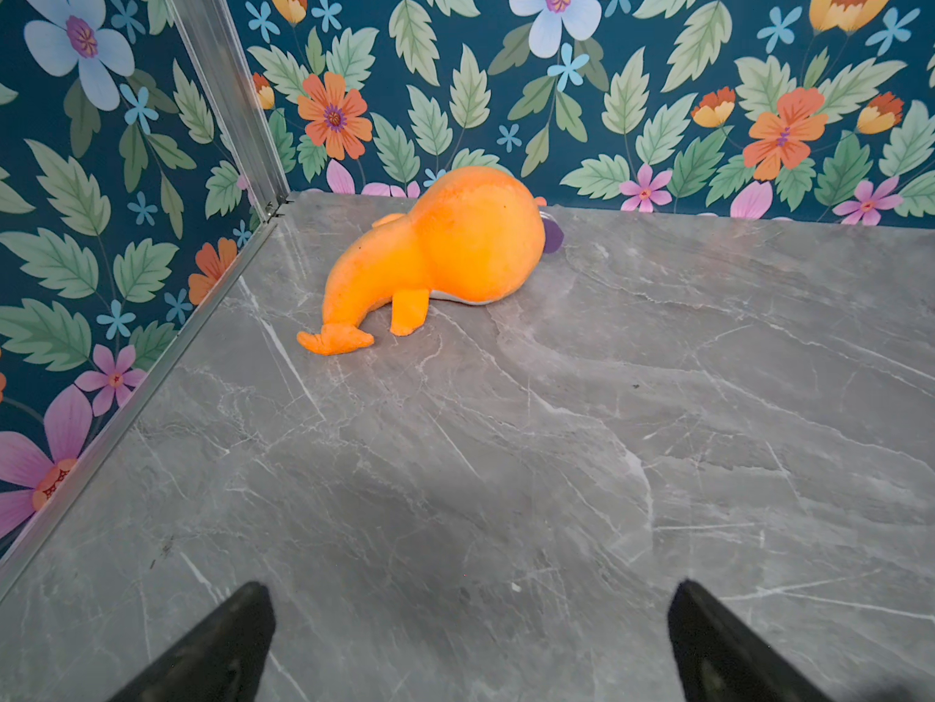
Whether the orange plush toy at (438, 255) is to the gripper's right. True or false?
False
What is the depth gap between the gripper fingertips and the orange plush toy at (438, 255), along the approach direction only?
About 272 millimetres
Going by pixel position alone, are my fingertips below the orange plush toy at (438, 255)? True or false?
True
